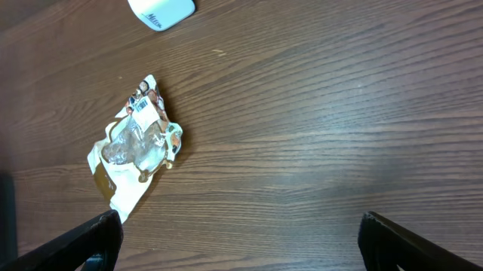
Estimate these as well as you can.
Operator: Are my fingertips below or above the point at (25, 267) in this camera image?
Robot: Above
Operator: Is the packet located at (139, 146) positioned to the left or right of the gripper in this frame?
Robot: left
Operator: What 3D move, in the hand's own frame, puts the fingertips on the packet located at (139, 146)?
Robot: Left 16.3 cm, down 11.2 cm, forward 28.0 cm
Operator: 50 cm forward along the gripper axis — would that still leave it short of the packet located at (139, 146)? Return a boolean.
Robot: False
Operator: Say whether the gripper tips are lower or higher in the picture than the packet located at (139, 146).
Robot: Lower
